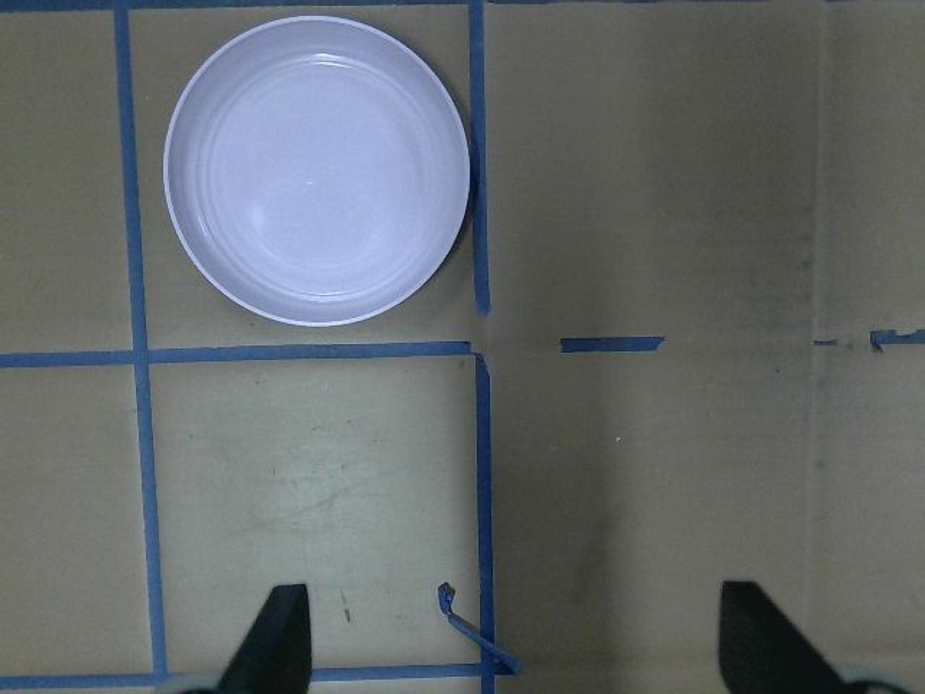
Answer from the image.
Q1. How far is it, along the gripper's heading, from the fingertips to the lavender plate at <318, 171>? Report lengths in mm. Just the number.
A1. 318

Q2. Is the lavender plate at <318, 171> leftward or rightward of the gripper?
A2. left

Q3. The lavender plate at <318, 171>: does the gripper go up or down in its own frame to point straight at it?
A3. up

